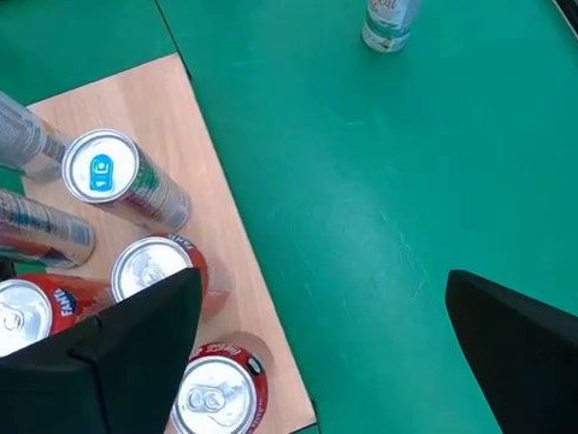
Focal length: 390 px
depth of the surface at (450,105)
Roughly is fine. ~46 centimeters
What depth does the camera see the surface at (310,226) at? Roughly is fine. ~43 centimeters
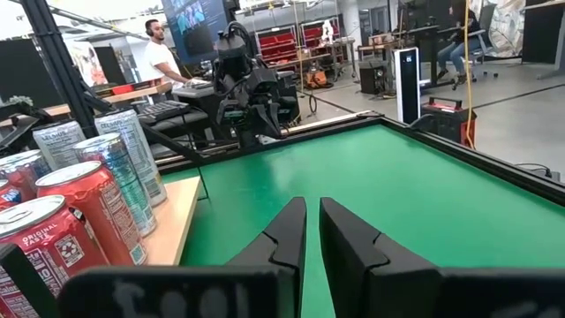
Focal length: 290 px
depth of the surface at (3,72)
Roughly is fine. ~150 centimeters
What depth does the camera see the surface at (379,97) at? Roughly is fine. ~339 centimeters
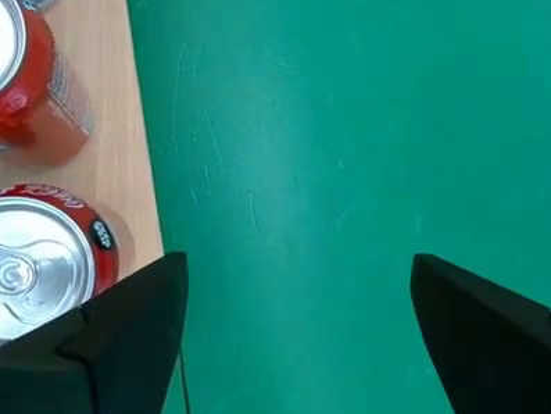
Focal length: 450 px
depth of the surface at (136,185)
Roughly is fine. ~27 centimeters
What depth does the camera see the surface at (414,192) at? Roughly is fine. ~37 centimeters
